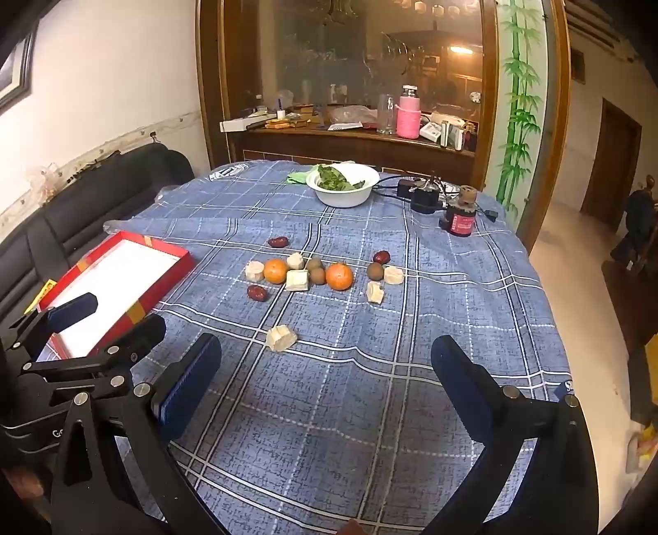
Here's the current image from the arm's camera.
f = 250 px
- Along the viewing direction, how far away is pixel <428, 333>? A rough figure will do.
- About 25 cm.
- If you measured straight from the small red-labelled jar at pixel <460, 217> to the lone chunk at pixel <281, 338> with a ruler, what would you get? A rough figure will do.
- About 36 cm.
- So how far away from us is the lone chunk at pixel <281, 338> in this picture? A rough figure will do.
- About 24 cm.
